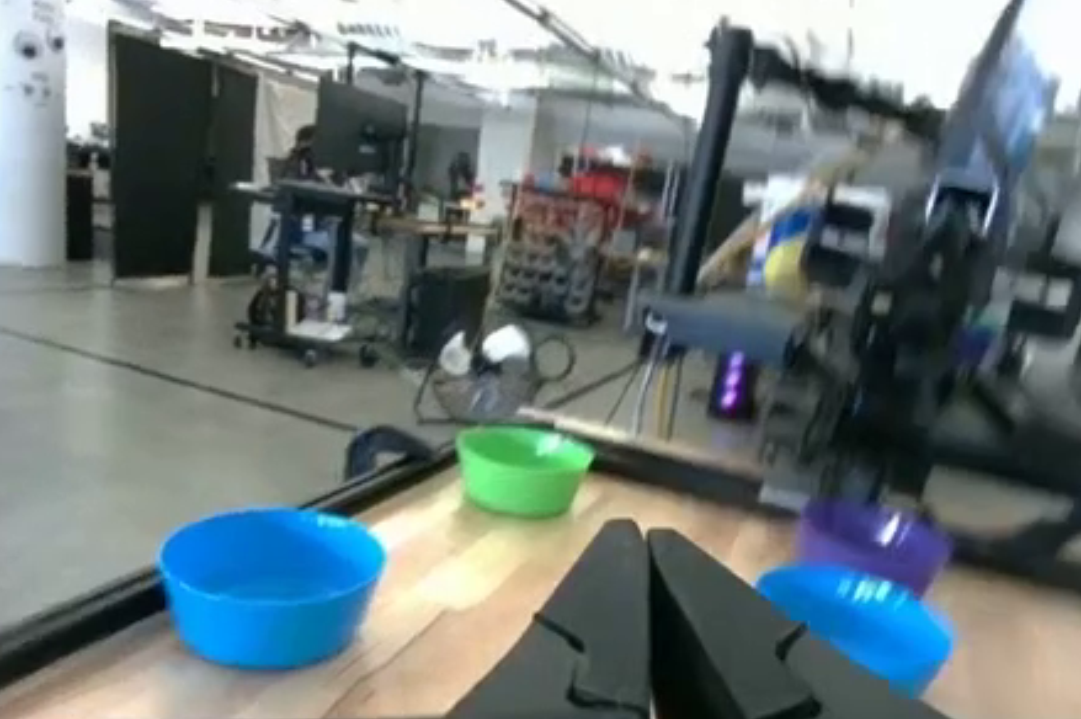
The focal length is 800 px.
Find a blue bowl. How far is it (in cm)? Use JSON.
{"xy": [269, 572], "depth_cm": 41.1}
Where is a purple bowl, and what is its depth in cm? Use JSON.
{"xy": [865, 538], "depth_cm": 51.3}
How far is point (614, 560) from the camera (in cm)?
9.3
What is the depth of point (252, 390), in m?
2.95
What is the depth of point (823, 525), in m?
0.53
